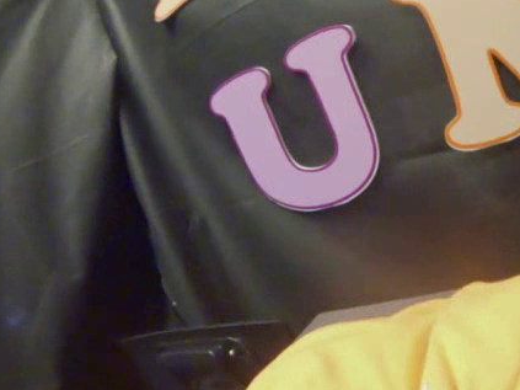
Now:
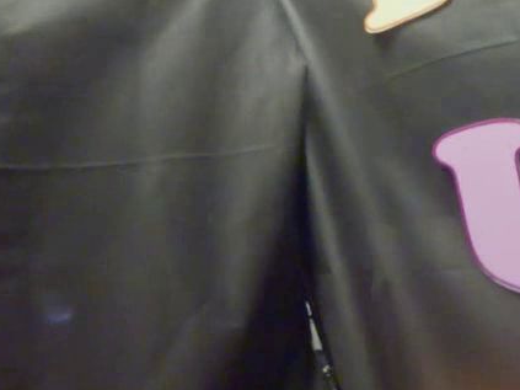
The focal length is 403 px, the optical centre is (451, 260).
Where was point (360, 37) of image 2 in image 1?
[154, 25]
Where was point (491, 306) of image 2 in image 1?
[281, 225]
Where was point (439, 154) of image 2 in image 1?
[214, 108]
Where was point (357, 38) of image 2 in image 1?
[152, 26]
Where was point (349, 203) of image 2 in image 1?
[162, 162]
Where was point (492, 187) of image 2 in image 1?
[253, 127]
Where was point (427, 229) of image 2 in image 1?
[219, 171]
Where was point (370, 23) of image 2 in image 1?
[157, 14]
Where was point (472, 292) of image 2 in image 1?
[265, 215]
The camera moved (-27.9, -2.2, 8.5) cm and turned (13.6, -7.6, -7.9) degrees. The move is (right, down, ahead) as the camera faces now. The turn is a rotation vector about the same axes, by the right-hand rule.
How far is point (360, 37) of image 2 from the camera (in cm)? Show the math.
Same point in image 1: (154, 25)
Lens distortion: too large to triangulate
Estimated depth ≈ 58.5 cm
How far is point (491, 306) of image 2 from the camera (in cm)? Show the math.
Same point in image 1: (281, 225)
Lens distortion: too large to triangulate
Estimated depth ≈ 61.4 cm
